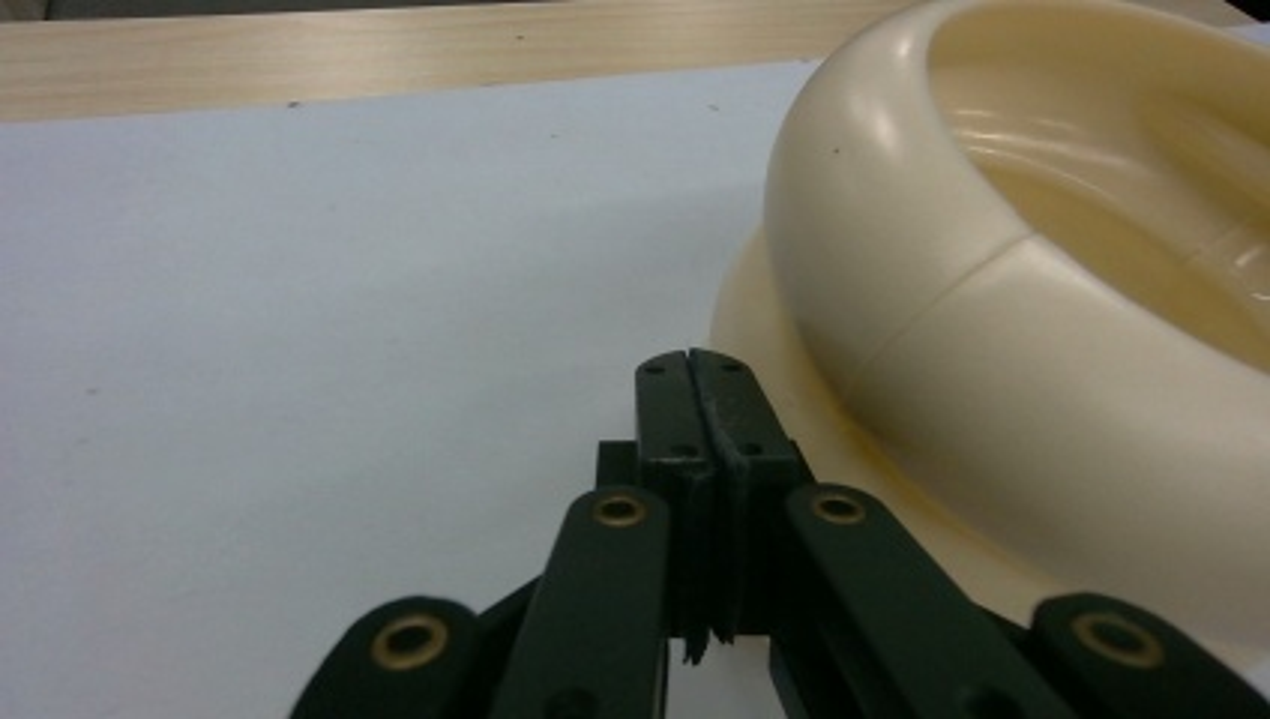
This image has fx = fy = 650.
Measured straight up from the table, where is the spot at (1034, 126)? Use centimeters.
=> 5.2 cm
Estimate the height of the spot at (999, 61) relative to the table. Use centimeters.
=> 6.6 cm
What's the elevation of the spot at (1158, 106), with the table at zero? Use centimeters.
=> 6.4 cm
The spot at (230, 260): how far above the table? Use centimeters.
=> 0.0 cm
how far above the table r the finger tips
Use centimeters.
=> 4.4 cm
